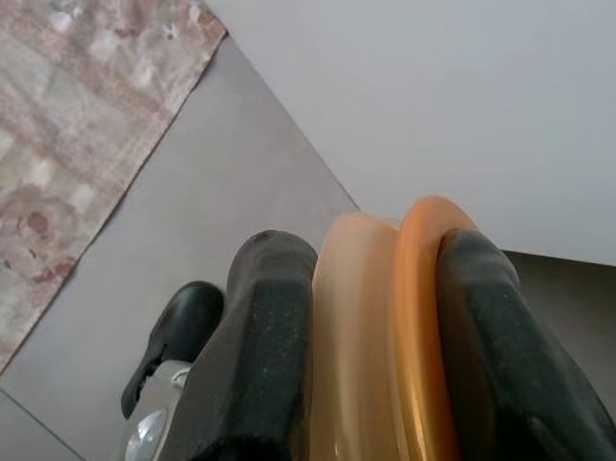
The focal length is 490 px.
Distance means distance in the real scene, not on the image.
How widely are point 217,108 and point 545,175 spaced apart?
1.443 ft

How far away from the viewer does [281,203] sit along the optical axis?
67.8 cm

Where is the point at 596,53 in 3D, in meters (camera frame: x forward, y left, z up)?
(0.240, -0.149, 0.092)

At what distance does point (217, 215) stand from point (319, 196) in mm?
146

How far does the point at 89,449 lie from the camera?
63.5cm

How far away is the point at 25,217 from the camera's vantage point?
59.8 centimetres

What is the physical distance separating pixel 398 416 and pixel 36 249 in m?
0.64

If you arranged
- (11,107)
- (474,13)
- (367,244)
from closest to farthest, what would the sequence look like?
(367,244) → (474,13) → (11,107)

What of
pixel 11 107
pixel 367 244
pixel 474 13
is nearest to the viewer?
pixel 367 244

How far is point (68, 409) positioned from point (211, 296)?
22.9 centimetres

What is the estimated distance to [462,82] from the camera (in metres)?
0.34

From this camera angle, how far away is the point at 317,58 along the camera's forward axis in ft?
1.61

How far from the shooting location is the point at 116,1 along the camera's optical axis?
1.979 feet

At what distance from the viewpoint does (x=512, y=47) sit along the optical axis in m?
0.28

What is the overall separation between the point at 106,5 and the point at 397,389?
0.66 metres

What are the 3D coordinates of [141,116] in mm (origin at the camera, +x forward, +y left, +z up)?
(623, 209, 144)

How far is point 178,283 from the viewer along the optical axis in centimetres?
65.0

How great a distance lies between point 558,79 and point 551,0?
49mm

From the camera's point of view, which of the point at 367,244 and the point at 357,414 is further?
the point at 367,244

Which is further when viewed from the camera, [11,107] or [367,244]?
[11,107]

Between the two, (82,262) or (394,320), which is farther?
(82,262)

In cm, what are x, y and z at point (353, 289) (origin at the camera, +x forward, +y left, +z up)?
(8.4, -0.8, -1.1)

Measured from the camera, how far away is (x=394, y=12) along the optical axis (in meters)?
0.35
